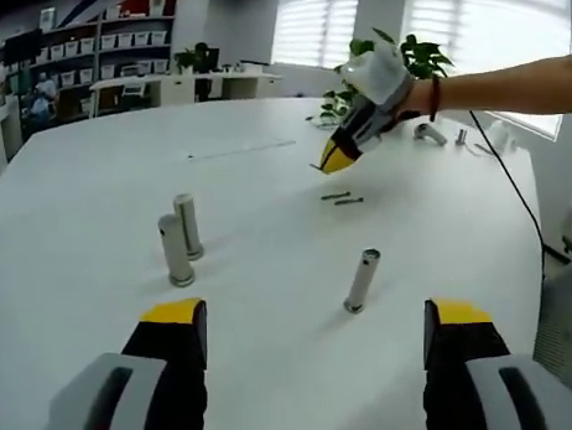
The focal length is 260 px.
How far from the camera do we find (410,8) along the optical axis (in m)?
1.80

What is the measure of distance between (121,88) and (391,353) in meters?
4.92

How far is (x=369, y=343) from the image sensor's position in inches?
7.25

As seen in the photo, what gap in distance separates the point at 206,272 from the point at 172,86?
2.80 metres

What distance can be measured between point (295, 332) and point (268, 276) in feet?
0.21

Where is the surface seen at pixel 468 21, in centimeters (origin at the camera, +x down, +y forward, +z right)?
(-169.9, 141.9, 160.5)

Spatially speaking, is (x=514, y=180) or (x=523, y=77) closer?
(x=523, y=77)

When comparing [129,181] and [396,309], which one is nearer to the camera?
[396,309]

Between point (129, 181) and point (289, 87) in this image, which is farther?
point (289, 87)

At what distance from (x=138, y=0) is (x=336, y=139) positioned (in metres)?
5.46

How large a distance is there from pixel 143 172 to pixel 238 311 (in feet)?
1.05

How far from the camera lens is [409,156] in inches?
23.77

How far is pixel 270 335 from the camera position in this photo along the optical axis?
0.19 meters

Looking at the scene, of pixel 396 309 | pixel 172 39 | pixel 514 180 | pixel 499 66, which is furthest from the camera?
pixel 172 39

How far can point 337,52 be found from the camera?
2.77 m

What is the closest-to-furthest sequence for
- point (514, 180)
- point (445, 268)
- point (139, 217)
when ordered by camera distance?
1. point (445, 268)
2. point (139, 217)
3. point (514, 180)

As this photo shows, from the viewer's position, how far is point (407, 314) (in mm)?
208

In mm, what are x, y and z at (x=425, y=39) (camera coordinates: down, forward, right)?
(-1679, 1836, 1319)

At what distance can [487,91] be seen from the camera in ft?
0.74

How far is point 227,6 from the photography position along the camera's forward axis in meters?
4.00

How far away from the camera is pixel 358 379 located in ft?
0.52

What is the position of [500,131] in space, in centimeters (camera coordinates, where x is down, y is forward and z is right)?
(-40.1, 95.7, 109.6)

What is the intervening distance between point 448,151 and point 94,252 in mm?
922
